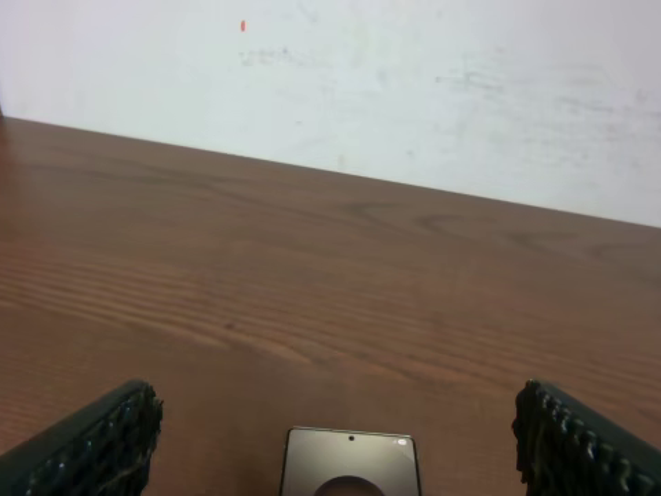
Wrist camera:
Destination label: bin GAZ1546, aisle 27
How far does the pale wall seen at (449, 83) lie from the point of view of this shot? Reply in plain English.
Looks like 21.1 in.
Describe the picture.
A phone lies on a brown wood-grain surface in front of a marked white wall, with dark textured gripper fingers at both lower corners.
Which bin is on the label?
The label says bin GAZ1546.
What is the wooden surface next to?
The wooden surface is next to a white wall.
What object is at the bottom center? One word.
Phone
